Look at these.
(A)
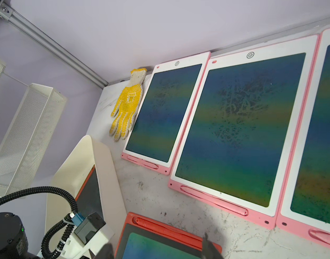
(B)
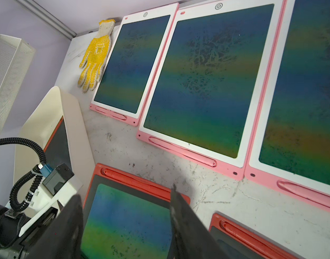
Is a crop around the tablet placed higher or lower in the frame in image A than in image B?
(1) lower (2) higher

(1)

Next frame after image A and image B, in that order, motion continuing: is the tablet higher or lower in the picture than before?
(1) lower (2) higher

(2)

